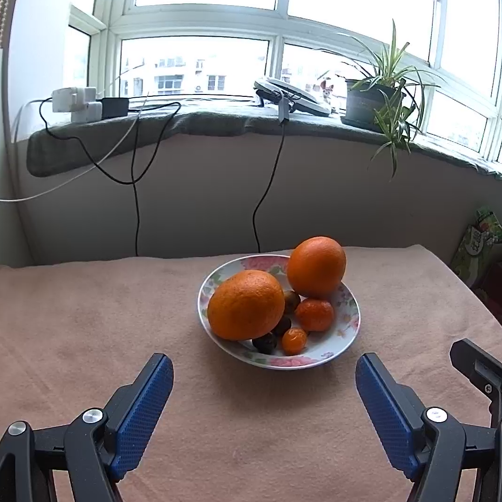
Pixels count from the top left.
Please check if the large orange at [245, 308]'s width goes beyond 10 cm. True or false?
false
Out of the white floral plate and the large orange at [245, 308], which one is the farther away? Tell me briefly.
The white floral plate is farther.
